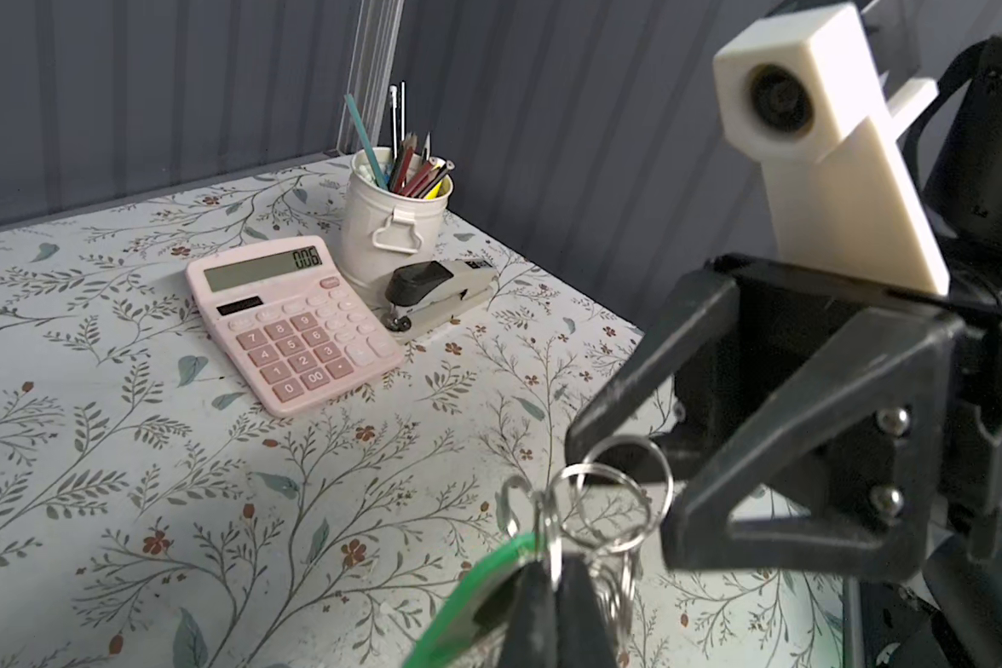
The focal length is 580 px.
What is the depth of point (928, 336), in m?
0.144
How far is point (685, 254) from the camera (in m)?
0.693
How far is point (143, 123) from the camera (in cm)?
55.9
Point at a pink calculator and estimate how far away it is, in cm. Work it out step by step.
Position in the image: (305, 342)
Edges: (239, 249), (341, 393)
Size in pixels = √((341 - 239)² + (393 - 249)²) = 176 px
Real size ≈ 14.9 cm
Depth = focal length · real size / size in pixels = 580 · 14.9 / 176 = 49.1 cm
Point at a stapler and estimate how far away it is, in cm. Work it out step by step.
Position in the image: (435, 289)
Edges: (422, 262), (450, 317)
Size in pixels = √((450 - 422)² + (317 - 262)²) = 62 px
Real size ≈ 5.9 cm
Depth = focal length · real size / size in pixels = 580 · 5.9 / 62 = 55.2 cm
